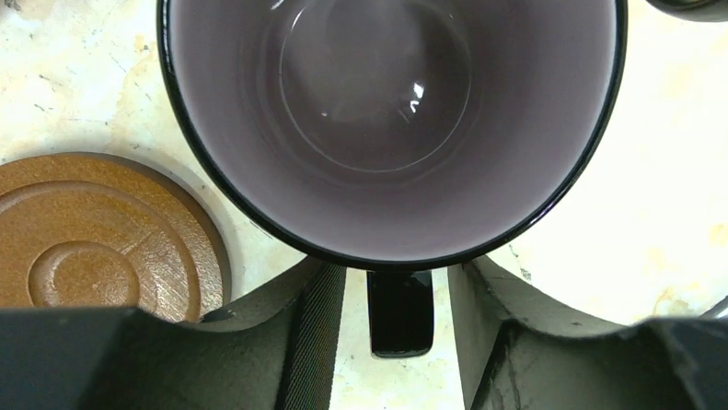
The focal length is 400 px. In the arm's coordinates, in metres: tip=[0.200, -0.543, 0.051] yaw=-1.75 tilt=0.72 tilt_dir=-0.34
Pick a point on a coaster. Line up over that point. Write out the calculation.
Coaster: at (112, 241)
Spot straight below the gripper: (387, 221)
Error right in the image ≈ -0.111 m
Error up in the image ≈ -0.004 m
Image right, in the arm's axes = (cos(yaw), sin(yaw)) = (cos(-1.75), sin(-1.75)) = (-0.178, -0.984)
Image up, in the arm's axes = (-sin(yaw), cos(yaw)) = (0.984, -0.178)
Move = error right × image right + error up × image up = -0.111 × (-0.178, -0.984) + (-0.004) × (0.984, -0.178) = (0.016, 0.110) m
Target = tip + move = (0.200, -0.543) + (0.016, 0.110) = (0.216, -0.433) m
Length of the move = √(0.016² + 0.110²) = 0.111 m
Lined up to begin with (within 0.02 m)? 0.111 ≥ 0.02, so no
